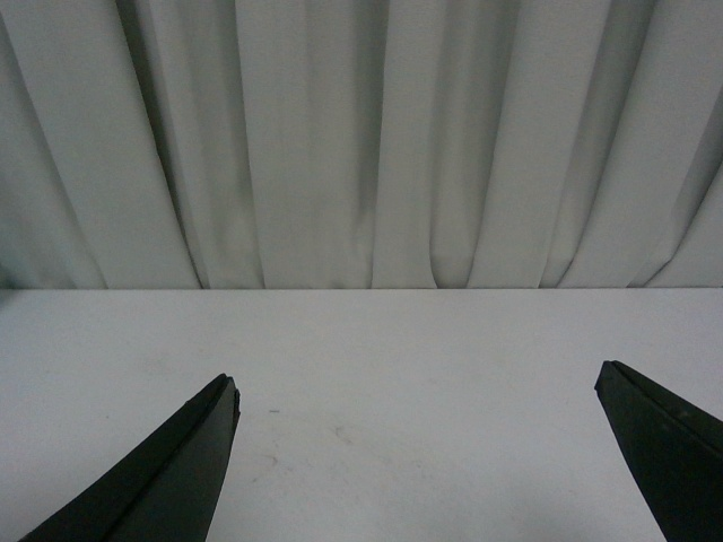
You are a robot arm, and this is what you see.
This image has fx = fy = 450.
Question: the depth at the point at (437, 228)? (in inches)
Answer: 21.3 inches

Question: Find a white desk and give the pixel. Answer 'skip' if you can't see it.
Answer: (373, 339)

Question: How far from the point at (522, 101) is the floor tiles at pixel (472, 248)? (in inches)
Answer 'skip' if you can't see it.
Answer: skip

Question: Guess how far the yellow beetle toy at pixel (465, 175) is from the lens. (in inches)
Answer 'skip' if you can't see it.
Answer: skip

